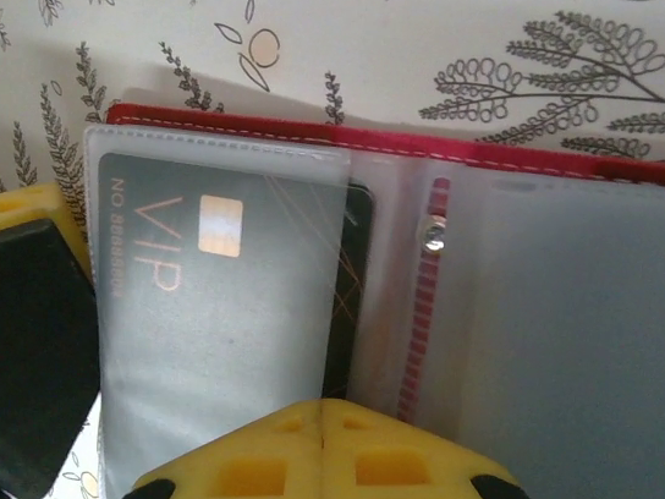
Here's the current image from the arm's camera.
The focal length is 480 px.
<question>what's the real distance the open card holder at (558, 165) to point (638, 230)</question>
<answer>~14 mm</answer>
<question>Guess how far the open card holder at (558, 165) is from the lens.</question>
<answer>~72 mm</answer>
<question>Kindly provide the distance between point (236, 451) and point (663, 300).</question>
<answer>~66 mm</answer>
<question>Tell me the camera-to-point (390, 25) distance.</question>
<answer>~81 mm</answer>
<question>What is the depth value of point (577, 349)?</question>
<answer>~75 mm</answer>
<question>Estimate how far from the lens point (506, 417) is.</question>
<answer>~81 mm</answer>
